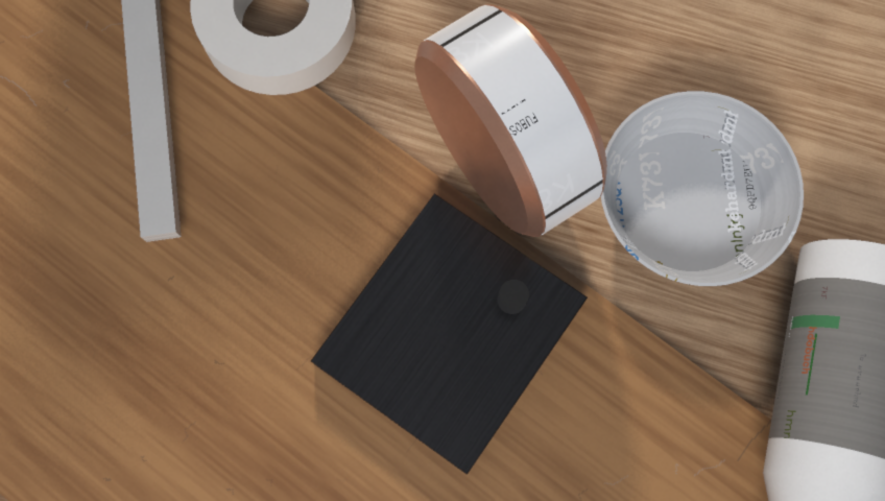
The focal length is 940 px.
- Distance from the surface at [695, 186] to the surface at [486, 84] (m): 0.12
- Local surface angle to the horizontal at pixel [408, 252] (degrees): 0
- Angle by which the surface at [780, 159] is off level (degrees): 68
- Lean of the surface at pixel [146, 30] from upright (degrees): 90
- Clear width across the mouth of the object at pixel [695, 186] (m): 0.08
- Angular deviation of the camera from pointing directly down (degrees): 14
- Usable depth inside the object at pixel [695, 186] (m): 0.02
